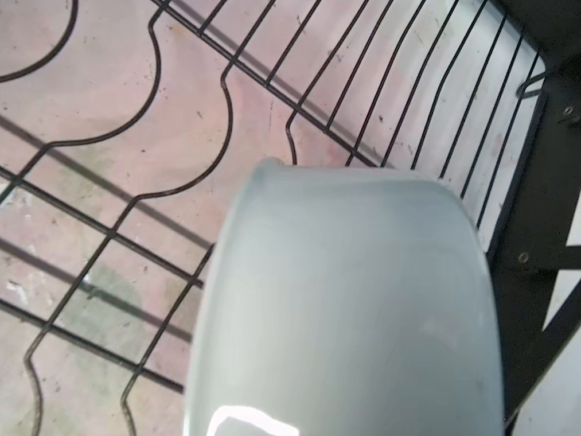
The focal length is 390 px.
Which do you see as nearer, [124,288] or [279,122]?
[124,288]

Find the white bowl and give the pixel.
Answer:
(342, 347)

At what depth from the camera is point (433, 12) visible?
0.813 ft

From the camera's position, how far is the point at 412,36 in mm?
239

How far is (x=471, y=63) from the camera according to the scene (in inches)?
10.02

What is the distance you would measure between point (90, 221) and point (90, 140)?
0.03 meters

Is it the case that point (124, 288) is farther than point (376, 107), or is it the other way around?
point (376, 107)

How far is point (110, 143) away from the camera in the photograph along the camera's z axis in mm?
181

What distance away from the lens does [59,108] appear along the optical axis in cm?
17.7

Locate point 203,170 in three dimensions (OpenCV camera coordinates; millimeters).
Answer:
(-40, -21, 190)

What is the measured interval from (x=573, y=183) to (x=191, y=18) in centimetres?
21.2

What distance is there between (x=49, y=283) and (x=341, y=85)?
0.17 m

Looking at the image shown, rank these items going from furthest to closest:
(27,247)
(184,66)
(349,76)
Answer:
(349,76), (184,66), (27,247)

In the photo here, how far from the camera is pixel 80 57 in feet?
0.60

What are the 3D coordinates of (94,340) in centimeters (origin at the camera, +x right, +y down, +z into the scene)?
(-8.1, 4.8, 17.3)

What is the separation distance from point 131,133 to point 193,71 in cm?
4.1

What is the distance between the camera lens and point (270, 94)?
0.20 meters

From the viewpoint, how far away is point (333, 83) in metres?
0.21
